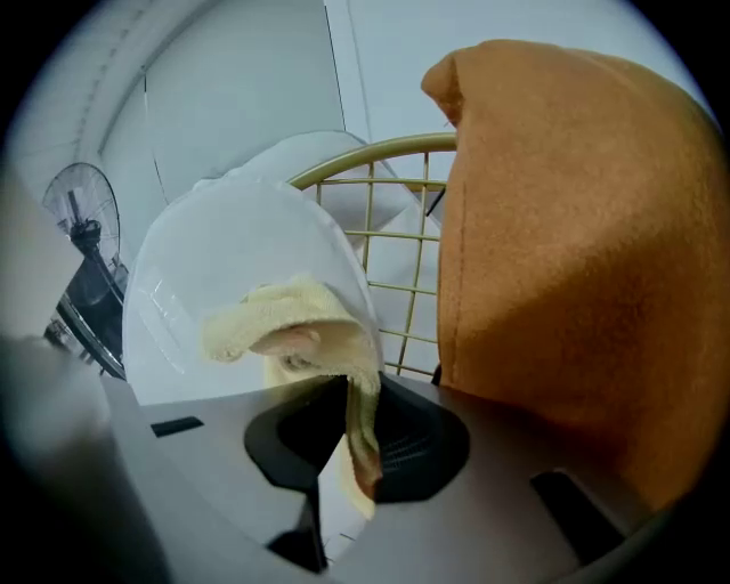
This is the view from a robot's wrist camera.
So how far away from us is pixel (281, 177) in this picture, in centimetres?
Around 19.5 cm.
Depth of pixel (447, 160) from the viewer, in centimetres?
Roughly 59.9 cm from the viewpoint.
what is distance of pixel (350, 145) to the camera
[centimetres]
Roughly 18.7 cm from the viewpoint.
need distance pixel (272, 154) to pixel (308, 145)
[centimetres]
Best guess: 6.4 cm.
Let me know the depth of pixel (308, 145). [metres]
It's about 0.191 m away.
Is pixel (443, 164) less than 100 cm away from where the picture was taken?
Yes
